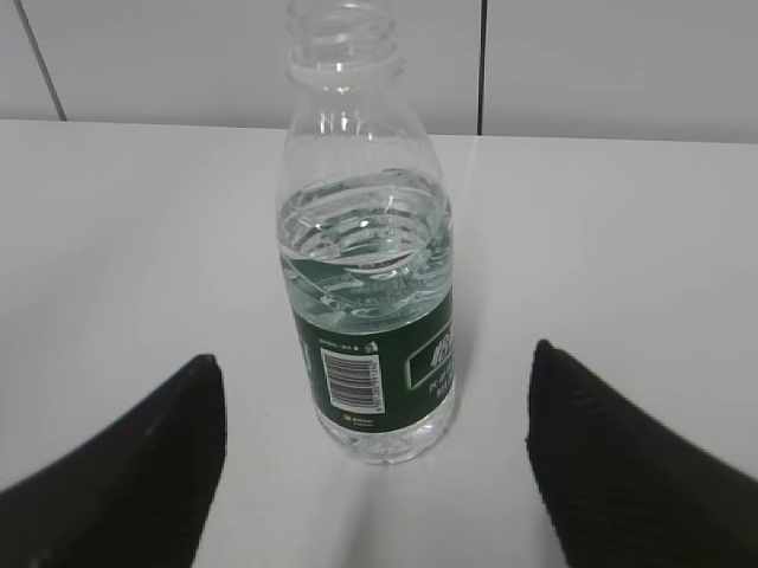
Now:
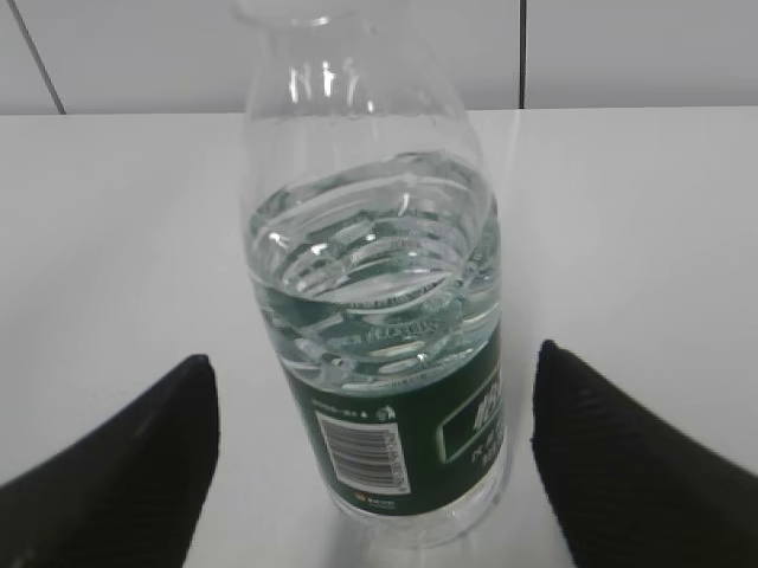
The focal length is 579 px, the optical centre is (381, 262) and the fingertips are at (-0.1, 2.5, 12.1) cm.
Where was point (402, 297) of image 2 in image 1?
[384, 263]
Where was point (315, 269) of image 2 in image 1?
[318, 248]
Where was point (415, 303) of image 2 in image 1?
[392, 268]
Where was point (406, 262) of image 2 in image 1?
[384, 246]
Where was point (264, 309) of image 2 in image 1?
[286, 269]
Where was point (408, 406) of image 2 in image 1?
[386, 342]
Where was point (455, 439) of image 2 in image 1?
[418, 371]
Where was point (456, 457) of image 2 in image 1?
[418, 386]
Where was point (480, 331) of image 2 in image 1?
[436, 293]
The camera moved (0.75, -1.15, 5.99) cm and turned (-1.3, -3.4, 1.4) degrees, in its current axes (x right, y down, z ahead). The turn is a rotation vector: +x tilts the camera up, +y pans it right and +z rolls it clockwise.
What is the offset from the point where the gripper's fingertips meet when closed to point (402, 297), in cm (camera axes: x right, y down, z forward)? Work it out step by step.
Match in image 1: (384, 263)
Lens distortion: small
Corrected for the turn = (384, 263) rotated by (1.3, 3.4, -1.4) degrees = (418, 249)
Parallax in y = 249 - 297 = -48 px
Pixels from centre = 249 - 262 = -13 px
Depth = (focal length * move down - pixels from centre * move ahead) / parallax = (579 * (-1.15) - (-13) * 5.99) / (-48) = (-665.85 - (-77.87)) / (-48) = -587.98 / (-48) = 12.2 cm
Right of the camera = (x - centre x) * depth / focal length = (402 - 381) * 12.2 / 579 = 0.4 cm
Down from the camera = (y - centre y) * depth / focal length = (297 - 262) * 12.2 / 579 = 0.7 cm
Offset = (right, down, depth) - fingertips = (0.4, 0.7, 12.2) - (-0.1, 2.5, 12.1) = (0.5, -1.8, 0.1) cm
Between the fingers? maybe
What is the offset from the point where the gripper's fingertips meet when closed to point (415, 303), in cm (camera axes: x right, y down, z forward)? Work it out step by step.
Match in image 1: (392, 268)
Lens distortion: small
Corrected for the turn = (392, 268) rotated by (1.3, 3.4, -1.4) degrees = (426, 254)
Parallax in y = 254 - 303 = -49 px
Pixels from centre = 254 - 262 = -8 px
Depth = (focal length * move down - pixels from centre * move ahead) / parallax = (579 * (-1.15) - (-8) * 5.99) / (-49) = (-665.85 - (-47.92)) / (-49) = -617.93 / (-49) = 12.6 cm
Right of the camera = (x - centre x) * depth / focal length = (415 - 381) * 12.6 / 579 = 0.7 cm
Down from the camera = (y - centre y) * depth / focal length = (303 - 262) * 12.6 / 579 = 0.9 cm
Offset = (right, down, depth) - fingertips = (0.7, 0.9, 12.6) - (-0.1, 2.5, 12.1) = (0.8, -1.6, 0.5) cm
Between the fingers? maybe
